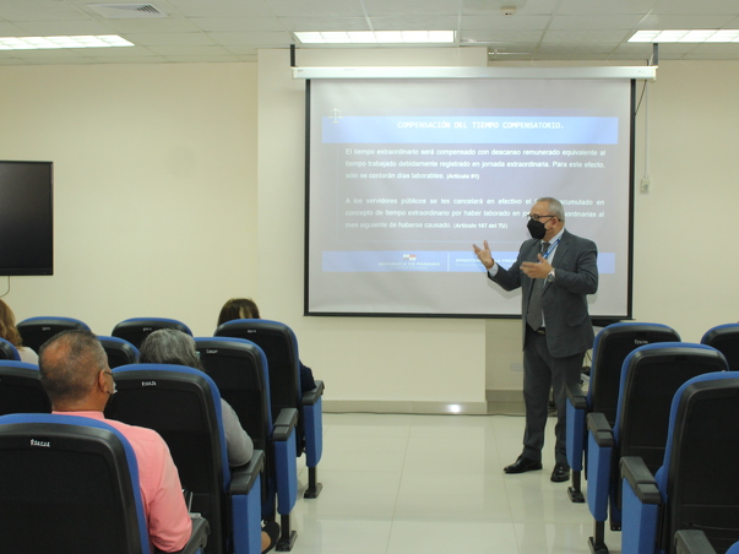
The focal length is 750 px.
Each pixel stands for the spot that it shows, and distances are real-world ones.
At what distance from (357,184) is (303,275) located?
2.95 ft

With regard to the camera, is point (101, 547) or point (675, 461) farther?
point (675, 461)

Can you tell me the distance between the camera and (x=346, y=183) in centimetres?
622

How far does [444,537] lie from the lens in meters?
3.69

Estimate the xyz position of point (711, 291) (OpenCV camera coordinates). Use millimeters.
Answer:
(2994, 123, 6565)

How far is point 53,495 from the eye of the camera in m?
1.71

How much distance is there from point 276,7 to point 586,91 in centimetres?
261

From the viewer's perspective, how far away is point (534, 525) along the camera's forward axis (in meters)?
3.86

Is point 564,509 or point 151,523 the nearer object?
point 151,523

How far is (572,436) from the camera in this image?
152 inches

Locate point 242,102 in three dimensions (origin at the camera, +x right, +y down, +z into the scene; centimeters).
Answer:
(-116, -160, 685)

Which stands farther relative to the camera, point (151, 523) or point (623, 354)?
point (623, 354)

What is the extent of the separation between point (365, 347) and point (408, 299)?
557 millimetres

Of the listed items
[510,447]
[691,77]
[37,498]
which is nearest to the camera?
[37,498]

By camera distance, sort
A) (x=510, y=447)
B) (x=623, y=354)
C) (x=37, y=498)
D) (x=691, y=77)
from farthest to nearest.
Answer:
1. (x=691, y=77)
2. (x=510, y=447)
3. (x=623, y=354)
4. (x=37, y=498)

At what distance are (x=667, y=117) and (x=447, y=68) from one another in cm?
202

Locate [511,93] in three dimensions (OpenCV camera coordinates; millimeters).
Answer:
(1163, -1498, 6130)

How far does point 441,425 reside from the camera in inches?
233

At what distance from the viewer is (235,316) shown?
3943mm

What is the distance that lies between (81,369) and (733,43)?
18.8ft

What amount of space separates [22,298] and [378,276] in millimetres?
3490

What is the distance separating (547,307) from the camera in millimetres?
4431

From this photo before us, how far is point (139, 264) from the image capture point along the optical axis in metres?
7.02
